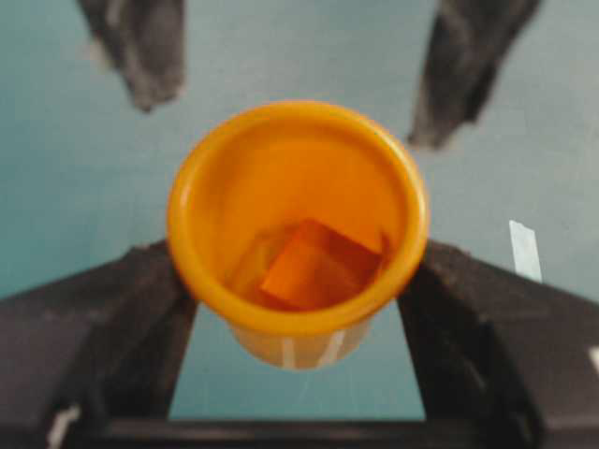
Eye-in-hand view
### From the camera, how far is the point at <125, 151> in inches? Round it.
12

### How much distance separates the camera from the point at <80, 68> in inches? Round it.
13

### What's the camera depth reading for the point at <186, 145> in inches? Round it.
12

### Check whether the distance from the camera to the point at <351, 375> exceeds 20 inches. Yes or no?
No.

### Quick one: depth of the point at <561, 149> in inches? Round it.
11

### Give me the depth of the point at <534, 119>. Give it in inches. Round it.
12

